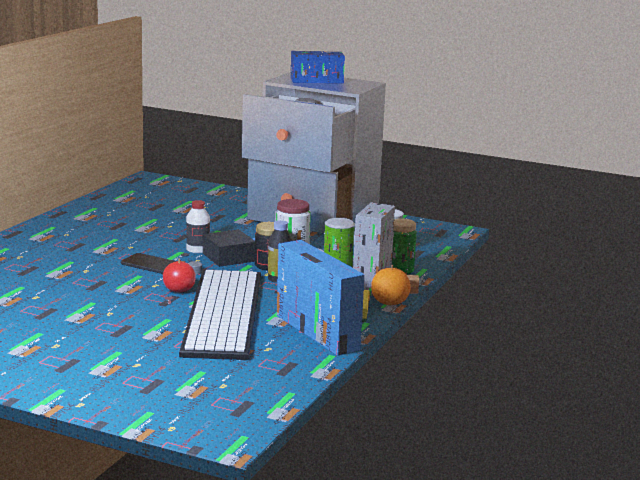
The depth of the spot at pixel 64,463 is 3.27 m.
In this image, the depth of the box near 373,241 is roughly 2.50 m.
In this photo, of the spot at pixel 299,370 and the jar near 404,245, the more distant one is the jar near 404,245.
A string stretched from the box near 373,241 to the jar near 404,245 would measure 0.16 m.
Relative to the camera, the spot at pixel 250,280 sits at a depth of 2.55 m.
